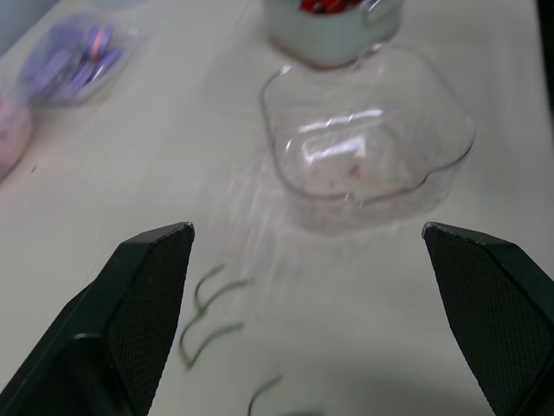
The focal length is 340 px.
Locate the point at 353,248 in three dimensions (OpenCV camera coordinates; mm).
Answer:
(60, 32, 273)

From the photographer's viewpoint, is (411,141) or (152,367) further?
(411,141)

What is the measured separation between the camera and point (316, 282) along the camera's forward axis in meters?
0.263

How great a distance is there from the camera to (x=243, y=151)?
0.354m

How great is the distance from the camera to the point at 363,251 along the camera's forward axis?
0.270 meters

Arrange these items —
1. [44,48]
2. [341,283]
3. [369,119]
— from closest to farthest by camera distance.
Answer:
[341,283] → [369,119] → [44,48]

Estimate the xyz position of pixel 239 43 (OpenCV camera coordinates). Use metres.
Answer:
(-0.054, -0.229, 0.473)

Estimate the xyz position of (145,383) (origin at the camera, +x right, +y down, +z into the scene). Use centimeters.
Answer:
(-2.7, 3.5, 6.8)

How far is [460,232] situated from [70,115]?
50.2 cm

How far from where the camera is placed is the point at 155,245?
7.4 centimetres

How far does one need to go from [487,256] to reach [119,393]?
3.03 inches

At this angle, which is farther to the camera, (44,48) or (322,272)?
(44,48)

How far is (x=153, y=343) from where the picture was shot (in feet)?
0.233

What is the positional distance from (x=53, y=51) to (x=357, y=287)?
49.9 cm

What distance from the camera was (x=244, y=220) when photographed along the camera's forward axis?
30.6 cm

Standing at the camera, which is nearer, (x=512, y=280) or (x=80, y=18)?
(x=512, y=280)

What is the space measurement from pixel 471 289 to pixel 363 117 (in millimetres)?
298

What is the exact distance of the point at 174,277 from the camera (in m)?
0.084

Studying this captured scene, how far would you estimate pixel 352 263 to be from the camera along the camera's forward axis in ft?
0.873

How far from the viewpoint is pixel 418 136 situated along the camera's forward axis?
0.322 m

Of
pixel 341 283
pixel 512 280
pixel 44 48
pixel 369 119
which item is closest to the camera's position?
pixel 512 280

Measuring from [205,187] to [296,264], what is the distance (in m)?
0.125

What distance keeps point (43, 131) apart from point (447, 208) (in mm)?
483
